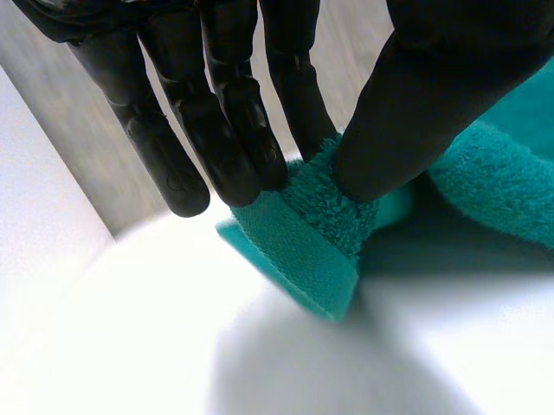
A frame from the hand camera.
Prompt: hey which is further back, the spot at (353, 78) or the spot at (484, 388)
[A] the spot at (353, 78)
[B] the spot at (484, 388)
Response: A

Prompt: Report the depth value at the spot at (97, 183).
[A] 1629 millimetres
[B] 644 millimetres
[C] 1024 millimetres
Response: B

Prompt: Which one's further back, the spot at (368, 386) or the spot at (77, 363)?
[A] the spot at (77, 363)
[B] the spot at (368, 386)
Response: A

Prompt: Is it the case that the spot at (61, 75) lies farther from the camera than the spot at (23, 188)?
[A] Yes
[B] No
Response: A

